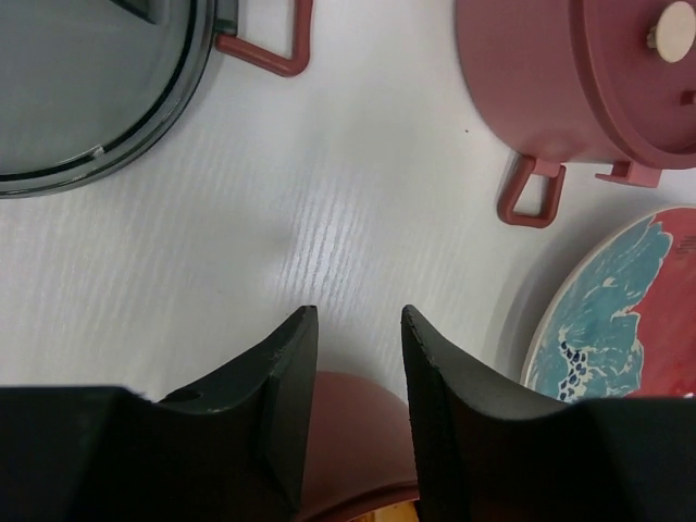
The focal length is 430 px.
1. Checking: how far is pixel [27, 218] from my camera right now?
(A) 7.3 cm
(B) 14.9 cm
B
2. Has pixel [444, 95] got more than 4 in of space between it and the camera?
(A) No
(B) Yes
B
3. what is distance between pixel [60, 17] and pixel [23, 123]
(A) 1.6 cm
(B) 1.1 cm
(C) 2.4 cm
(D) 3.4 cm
D
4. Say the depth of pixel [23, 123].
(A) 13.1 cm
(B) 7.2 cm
A
